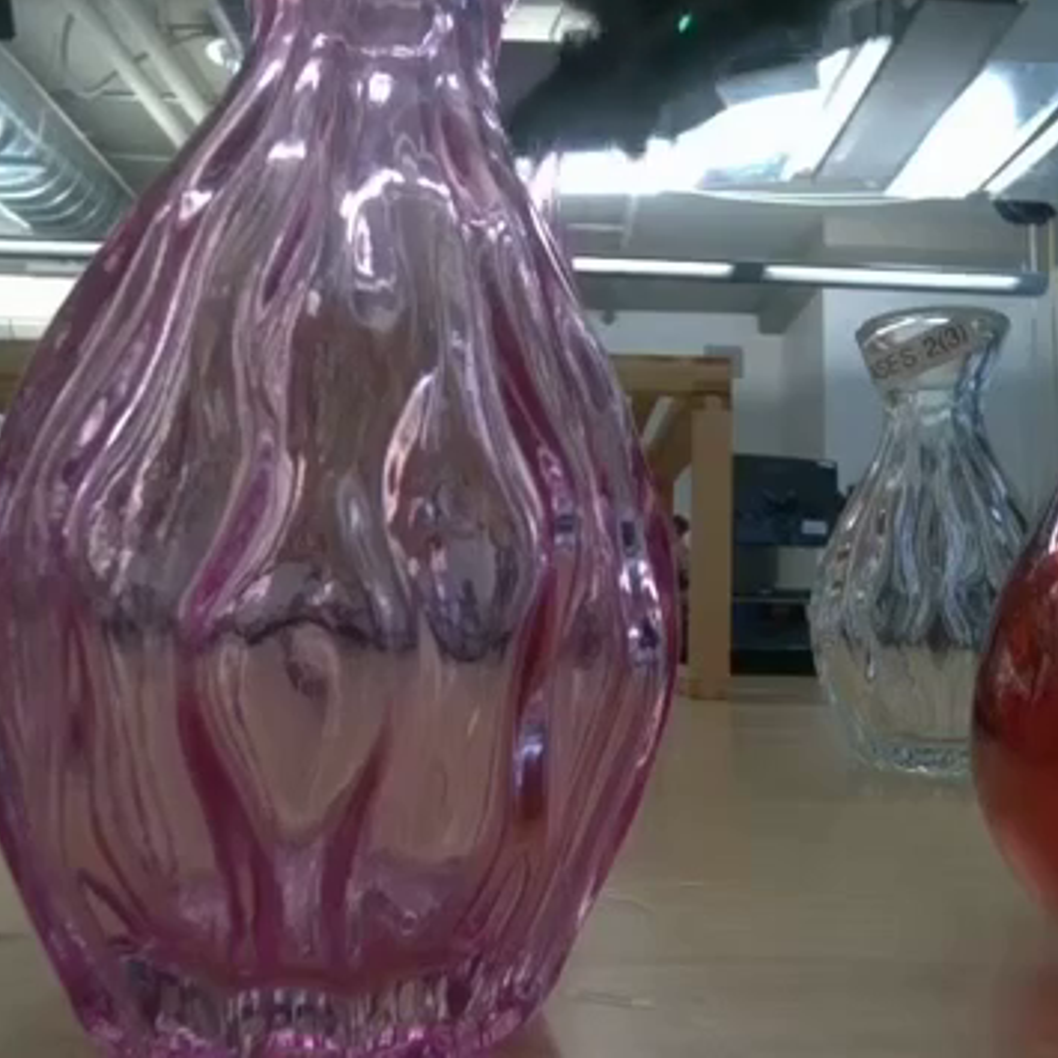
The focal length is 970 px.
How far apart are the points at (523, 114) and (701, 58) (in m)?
0.119
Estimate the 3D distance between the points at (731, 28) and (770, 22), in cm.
2.7
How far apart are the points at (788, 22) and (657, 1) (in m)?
0.086
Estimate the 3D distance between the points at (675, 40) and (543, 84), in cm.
8.6
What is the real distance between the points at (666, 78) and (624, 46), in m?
0.082
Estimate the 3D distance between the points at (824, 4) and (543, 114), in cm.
18.7
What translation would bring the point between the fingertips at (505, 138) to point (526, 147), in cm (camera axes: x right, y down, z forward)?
1.4, 0.3, 0.9
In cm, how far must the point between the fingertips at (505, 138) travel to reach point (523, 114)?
2.5
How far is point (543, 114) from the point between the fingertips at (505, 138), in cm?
3.7
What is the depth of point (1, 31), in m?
0.500
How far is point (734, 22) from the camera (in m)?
0.611
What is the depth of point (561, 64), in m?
0.616
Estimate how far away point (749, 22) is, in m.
0.613
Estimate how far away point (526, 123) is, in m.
0.630
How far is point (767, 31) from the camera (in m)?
0.623
